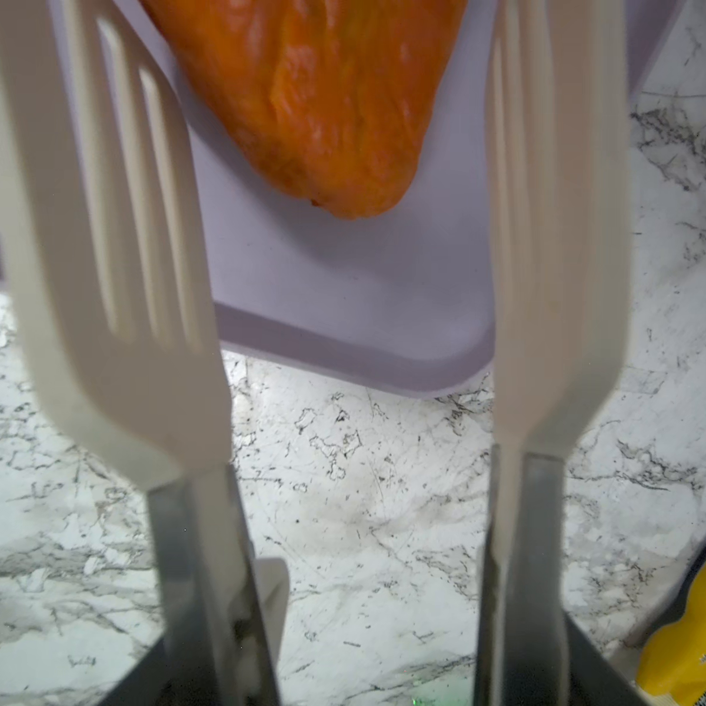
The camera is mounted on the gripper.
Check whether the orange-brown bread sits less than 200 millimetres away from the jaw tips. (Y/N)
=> Y.
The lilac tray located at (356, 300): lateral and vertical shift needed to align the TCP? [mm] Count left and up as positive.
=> (+9, +38)
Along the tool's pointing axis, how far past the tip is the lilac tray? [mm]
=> 70
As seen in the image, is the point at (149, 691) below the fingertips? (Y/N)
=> Y.
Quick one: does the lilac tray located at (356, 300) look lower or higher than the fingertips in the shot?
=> Higher.
